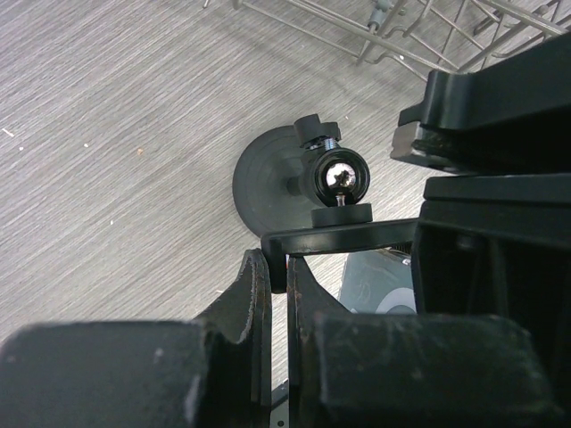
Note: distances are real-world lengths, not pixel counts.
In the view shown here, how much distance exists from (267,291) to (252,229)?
0.22 meters

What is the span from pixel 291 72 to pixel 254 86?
0.04 m

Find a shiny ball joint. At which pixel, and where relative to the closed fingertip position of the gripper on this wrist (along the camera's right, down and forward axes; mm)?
(339, 175), offset (25, -35, -4)

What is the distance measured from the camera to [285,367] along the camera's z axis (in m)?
0.33

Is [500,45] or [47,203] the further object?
[500,45]

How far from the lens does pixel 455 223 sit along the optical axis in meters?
0.07

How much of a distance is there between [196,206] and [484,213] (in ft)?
0.94

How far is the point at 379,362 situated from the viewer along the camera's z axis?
32mm

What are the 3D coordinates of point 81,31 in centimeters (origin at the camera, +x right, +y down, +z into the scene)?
(-18.3, -16.5, 31.0)

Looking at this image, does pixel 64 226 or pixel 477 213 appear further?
pixel 64 226

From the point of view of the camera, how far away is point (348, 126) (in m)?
0.33

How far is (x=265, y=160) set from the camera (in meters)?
0.32

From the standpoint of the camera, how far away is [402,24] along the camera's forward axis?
33.3 centimetres

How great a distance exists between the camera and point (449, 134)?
6.4 cm

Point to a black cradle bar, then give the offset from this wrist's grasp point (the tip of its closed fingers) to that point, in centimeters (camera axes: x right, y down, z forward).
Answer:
[343, 237], offset (2.5, -1.0, -1.6)

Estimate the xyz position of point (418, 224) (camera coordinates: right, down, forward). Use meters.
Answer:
(0.030, 0.002, 0.080)

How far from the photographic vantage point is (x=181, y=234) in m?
0.32

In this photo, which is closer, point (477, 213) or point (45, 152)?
point (477, 213)

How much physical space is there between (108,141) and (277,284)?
25.8cm

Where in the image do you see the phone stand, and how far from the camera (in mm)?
[268,183], 324 mm
